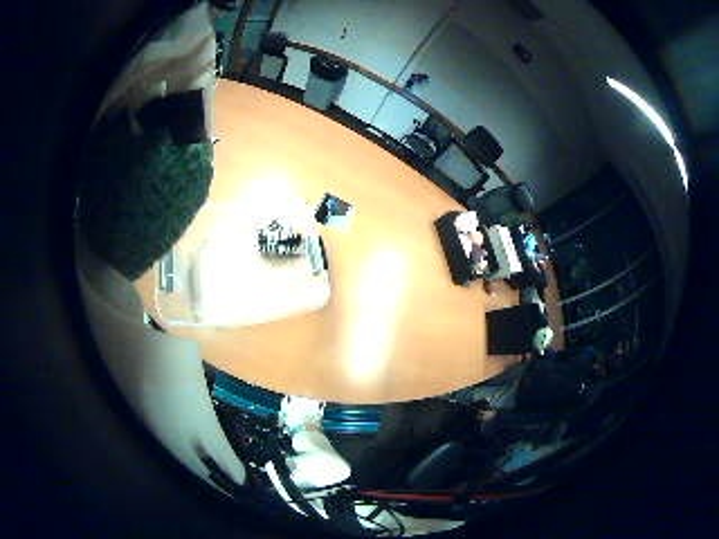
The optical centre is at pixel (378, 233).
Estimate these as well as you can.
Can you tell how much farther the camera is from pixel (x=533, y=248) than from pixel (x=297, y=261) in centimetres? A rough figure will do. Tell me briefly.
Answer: It's 54 cm deeper.
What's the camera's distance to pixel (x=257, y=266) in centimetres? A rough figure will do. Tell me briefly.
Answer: The depth is 43 cm.
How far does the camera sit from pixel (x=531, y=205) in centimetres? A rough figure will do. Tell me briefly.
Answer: It's 129 cm away.
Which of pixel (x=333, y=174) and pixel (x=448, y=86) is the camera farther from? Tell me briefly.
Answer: Probably pixel (x=448, y=86).
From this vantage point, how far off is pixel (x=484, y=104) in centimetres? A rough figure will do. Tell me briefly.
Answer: I'd say 178 cm.
